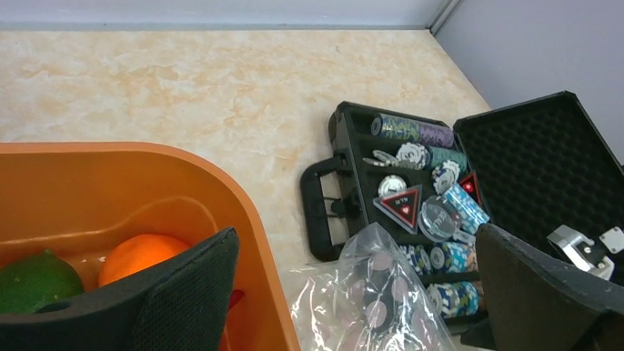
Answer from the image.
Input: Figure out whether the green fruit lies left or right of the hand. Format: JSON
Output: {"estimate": "left"}
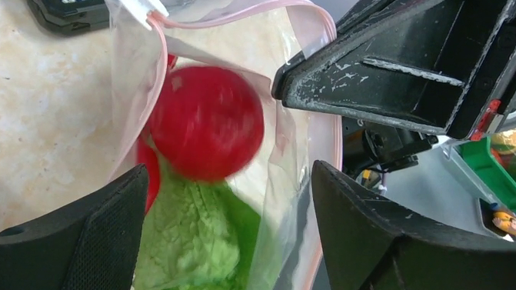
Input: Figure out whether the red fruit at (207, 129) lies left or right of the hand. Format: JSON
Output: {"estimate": "left"}
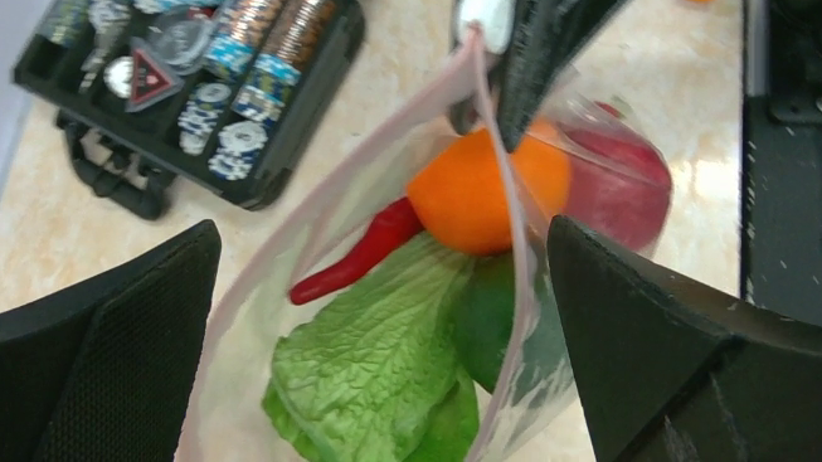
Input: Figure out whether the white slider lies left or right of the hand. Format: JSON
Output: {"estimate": "right"}
